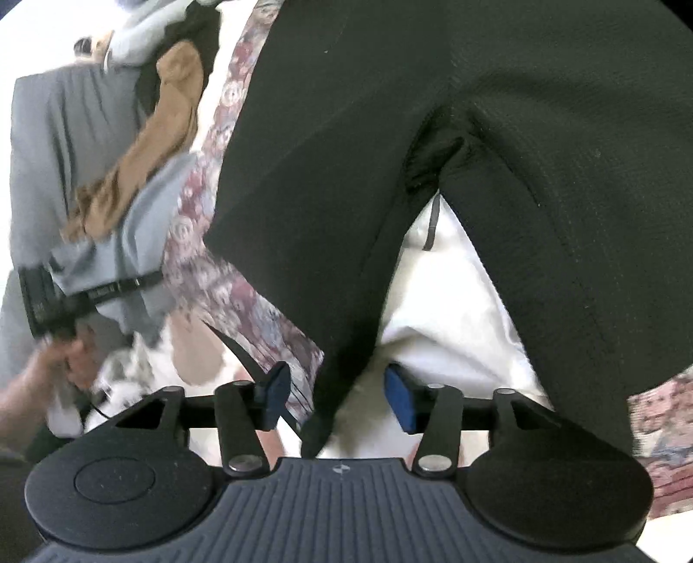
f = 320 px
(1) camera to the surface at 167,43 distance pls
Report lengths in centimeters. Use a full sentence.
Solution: The surface at 167,43 lies at roughly 38.8cm from the camera.
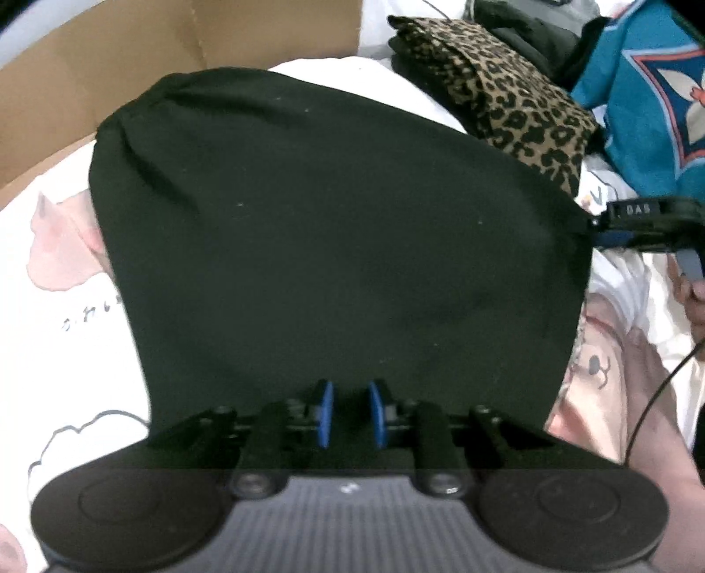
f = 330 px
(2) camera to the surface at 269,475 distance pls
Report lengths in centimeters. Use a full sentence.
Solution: The surface at 269,475 lies at roughly 6.0cm from the camera.
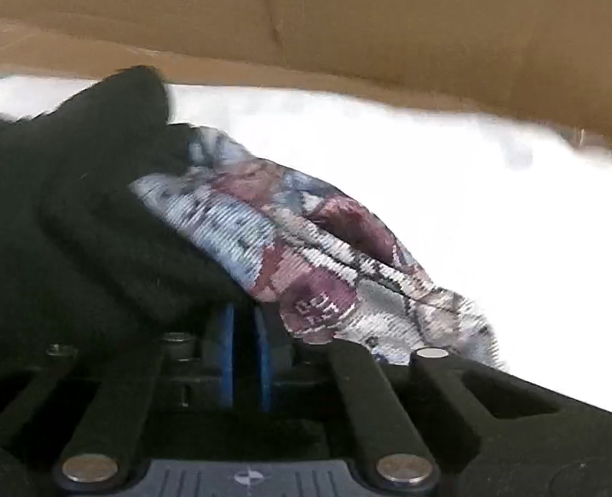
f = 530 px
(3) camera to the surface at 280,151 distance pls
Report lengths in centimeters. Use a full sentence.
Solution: The surface at 280,151 lies at roughly 23.7cm from the camera.
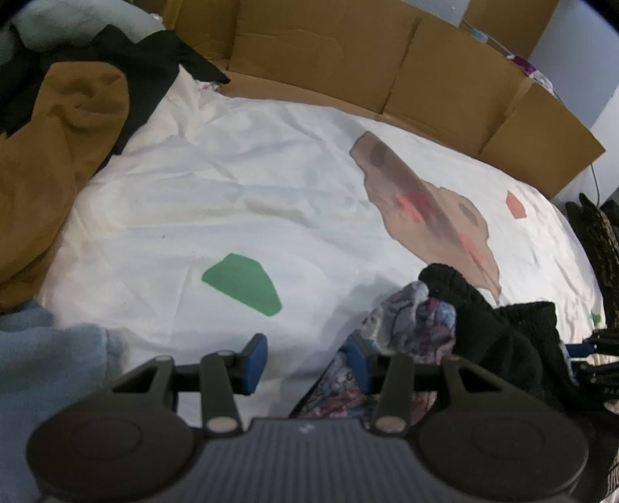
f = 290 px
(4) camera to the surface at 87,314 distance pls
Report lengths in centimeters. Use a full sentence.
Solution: The surface at 87,314 lies at roughly 14.8cm from the camera.
